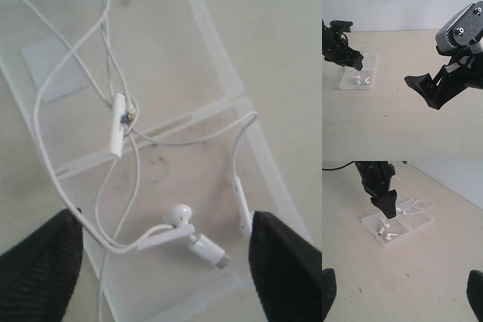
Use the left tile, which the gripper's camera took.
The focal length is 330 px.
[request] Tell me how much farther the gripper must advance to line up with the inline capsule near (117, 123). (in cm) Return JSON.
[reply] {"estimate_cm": 4.9}
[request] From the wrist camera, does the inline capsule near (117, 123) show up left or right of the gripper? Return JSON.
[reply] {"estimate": "left"}
